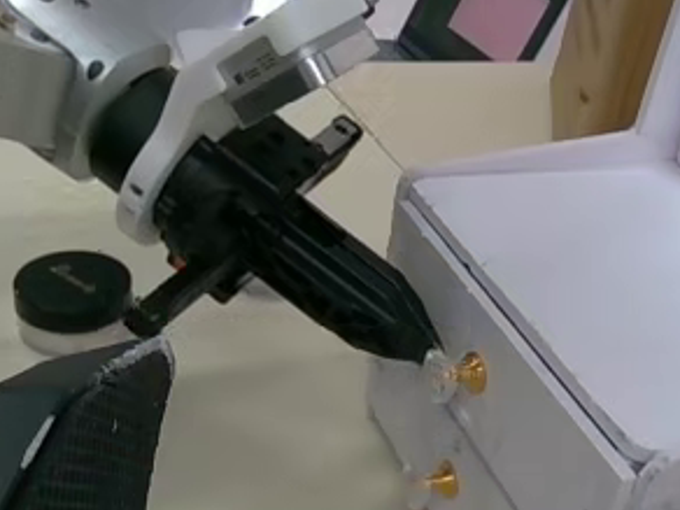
Looking at this photo, is the spot at (501,422) or the spot at (61,431) farther from where the picture was taken? Format: JSON
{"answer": "spot at (501,422)"}
The spot at (599,324) or the spot at (608,241), which one's closer? Format: JSON
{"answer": "spot at (599,324)"}
how far between the spot at (175,110) and the spot at (459,408)
Report lengths in inches. No need to be exact. Format: JSON
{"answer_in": 5}
Distance of the spot at (459,408) from the lens? Report lengths in inches. No need to be exact. Format: JSON
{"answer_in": 12}
How far is it from the spot at (629,257) over to the spot at (61,431)? Report lengths in inches. No need to be exact. Format: JSON
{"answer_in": 11}
What's the camera depth reading for the spot at (629,257)? Report lengths in inches. No need to be exact. Format: JSON
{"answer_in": 12}
camera to the spot at (175,110) distance pls
Report lengths in inches. No need to be exact. Format: JSON
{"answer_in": 12}
Please give distance of the spot at (608,241) from the spot at (599,324). Report lengths in inches. No need to be exact. Format: JSON
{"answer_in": 2}
